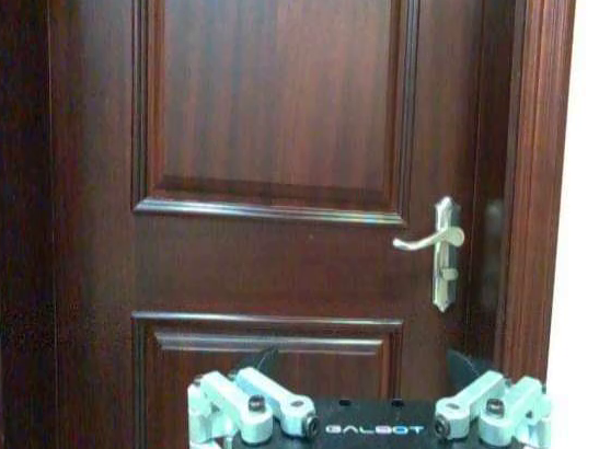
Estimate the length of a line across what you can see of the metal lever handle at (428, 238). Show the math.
Physical size ≈ 12.1 cm
Endpoints: (392, 242), (464, 236)
Size in the image = √((464 − 392)² + (242 − 236)²) = 72 px
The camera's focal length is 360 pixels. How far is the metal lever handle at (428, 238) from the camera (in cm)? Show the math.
Depth = focal length × physical size / size in the image = 360 × 12.1 / 72 = 60.5 cm
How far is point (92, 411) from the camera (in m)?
0.635
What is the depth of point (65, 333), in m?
0.622
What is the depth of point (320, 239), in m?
0.635
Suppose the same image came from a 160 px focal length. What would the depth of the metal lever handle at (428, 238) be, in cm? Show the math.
Depth = focal length × physical size / size in the image = 160 × 12.1 / 72 = 26.9 cm
